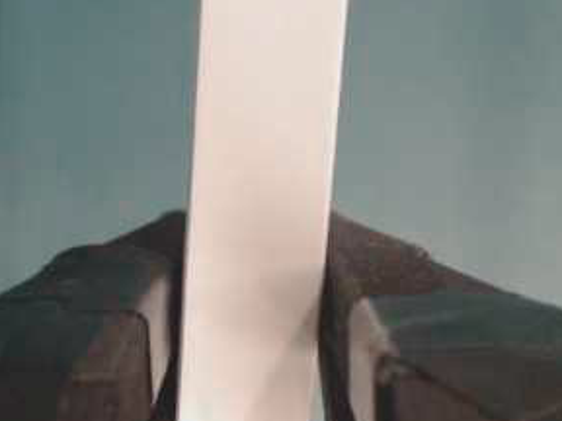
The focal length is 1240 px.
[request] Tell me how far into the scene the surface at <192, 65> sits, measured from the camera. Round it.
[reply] 0.33 m
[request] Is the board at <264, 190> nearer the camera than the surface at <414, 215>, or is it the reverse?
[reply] the board at <264, 190>
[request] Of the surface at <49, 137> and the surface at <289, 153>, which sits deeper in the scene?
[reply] the surface at <49, 137>
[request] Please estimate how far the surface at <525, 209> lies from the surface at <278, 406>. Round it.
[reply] 0.22 m
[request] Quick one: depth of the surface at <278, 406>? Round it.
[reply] 0.14 m
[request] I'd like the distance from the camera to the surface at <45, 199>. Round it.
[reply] 0.34 m
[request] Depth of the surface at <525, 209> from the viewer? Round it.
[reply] 0.35 m
